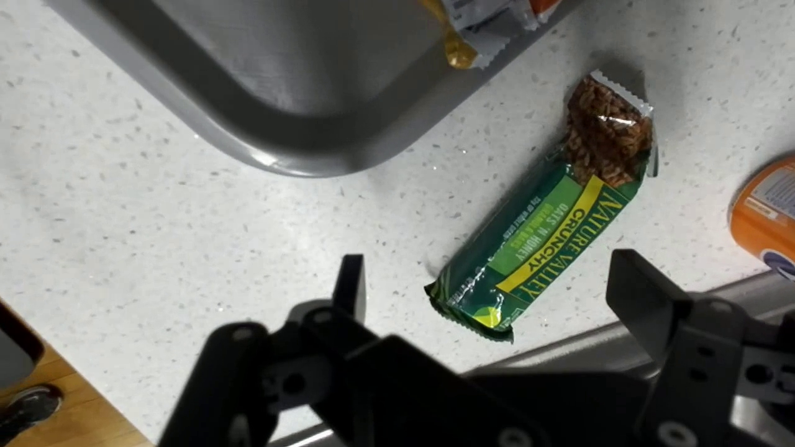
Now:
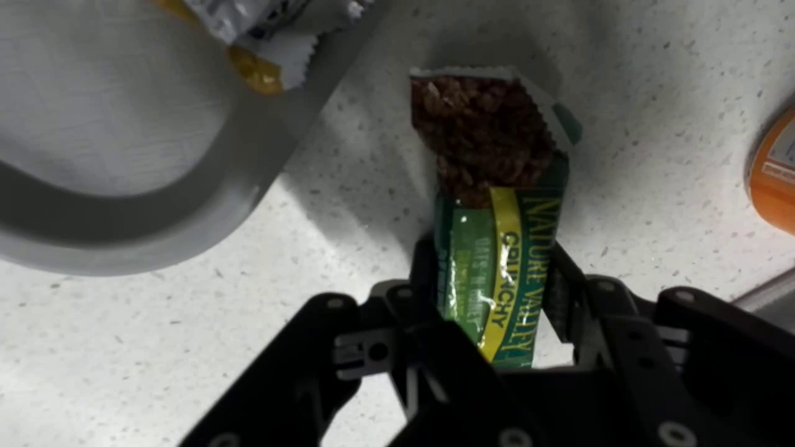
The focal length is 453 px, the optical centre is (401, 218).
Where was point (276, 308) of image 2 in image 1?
[375, 229]
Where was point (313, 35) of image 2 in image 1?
[508, 37]
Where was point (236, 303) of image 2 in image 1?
[347, 218]
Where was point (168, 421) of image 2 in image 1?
[257, 303]
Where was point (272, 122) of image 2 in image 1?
[444, 88]
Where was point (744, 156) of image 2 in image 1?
[733, 190]
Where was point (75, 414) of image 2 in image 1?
[187, 282]
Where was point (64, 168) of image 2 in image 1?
[265, 83]
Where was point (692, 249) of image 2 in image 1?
[679, 251]
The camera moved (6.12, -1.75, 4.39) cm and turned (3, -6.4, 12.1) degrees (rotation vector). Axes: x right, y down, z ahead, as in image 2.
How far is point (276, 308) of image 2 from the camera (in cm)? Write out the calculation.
Same point in image 1: (375, 229)
Lens distortion: small
With the camera's turn undone = (375, 229) rotated by (-3, 6.4, -12.1) degrees = (431, 253)
Disparity in x = 431 - 276 = 155 px
Pixels from centre = 431 - 401 = 30 px
Depth = (focal length · move right - pixels from centre · move ahead) / disparity = (453 · 6.12 - 30 · 4.39) / 155 = (2772.36 - 131.7) / 155 = 2640.66 / 155 = 17.0 cm
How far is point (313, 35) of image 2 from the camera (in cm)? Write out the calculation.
Same point in image 1: (508, 37)
Lens distortion: small
With the camera's turn undone = (508, 37) rotated by (-3, 6.4, -12.1) degrees = (521, 35)
Disparity in x = 521 - 313 = 208 px
Pixels from centre = 521 - 401 = 120 px
Depth = (focal length · move right - pixels from centre · move ahead) / disparity = (453 · 6.12 - 120 · 4.39) / 208 = (2772.36 - 526.8) / 208 = 2245.56 / 208 = 10.8 cm
